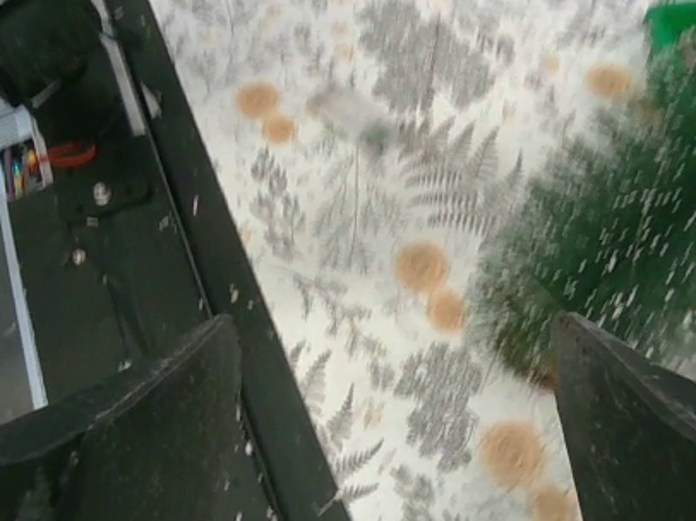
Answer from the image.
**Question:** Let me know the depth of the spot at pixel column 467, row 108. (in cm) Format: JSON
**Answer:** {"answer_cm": 55.8}

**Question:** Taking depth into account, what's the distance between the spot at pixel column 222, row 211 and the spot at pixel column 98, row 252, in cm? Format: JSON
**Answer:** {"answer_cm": 9.7}

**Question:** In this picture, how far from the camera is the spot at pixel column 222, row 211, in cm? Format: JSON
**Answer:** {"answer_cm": 54.3}

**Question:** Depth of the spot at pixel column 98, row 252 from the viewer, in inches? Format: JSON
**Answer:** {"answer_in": 20.8}

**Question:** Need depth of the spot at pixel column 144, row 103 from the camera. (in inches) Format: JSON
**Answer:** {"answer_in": 23.9}

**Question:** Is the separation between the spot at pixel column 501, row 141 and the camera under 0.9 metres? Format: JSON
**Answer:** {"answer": true}

